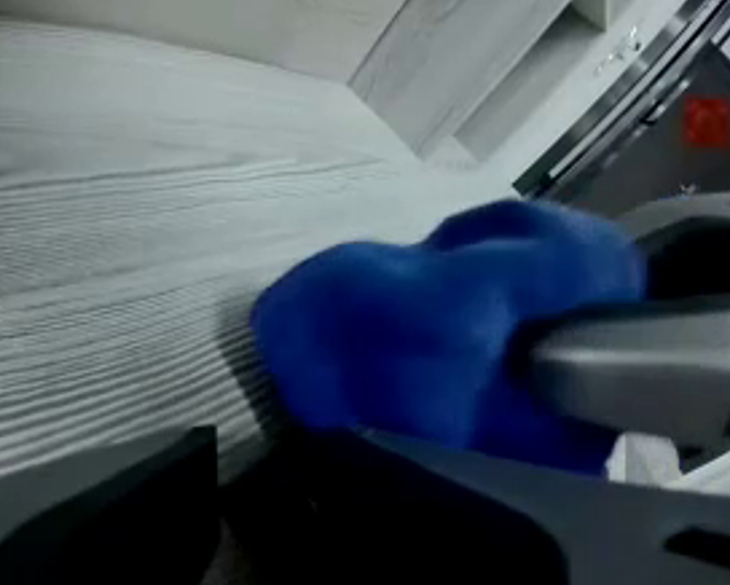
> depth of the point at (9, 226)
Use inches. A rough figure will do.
4 inches.
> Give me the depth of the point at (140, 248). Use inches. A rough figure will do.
5 inches.
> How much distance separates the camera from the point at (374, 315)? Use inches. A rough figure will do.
4 inches.
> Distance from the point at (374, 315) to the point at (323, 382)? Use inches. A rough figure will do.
1 inch.
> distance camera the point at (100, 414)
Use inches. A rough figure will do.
3 inches.
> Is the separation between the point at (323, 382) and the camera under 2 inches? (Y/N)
N.
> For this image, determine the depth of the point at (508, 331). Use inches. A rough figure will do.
4 inches.
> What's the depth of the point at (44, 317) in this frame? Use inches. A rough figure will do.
4 inches.
